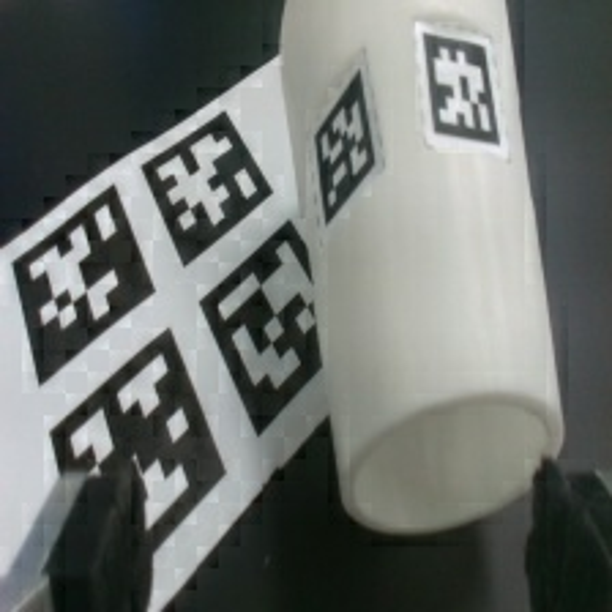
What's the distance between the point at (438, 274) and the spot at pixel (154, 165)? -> 163 millimeters
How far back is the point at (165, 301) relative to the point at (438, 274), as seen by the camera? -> 77 millimeters
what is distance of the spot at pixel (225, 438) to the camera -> 161 millimeters
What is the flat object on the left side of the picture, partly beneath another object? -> A sheet of printed markers.
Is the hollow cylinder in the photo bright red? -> No, it is off-white.
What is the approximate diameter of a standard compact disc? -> A standard compact disc is approximately 12 centimetres in diameter.
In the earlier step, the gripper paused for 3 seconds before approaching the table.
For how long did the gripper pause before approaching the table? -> 3 seconds
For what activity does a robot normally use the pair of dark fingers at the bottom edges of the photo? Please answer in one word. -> Grasping
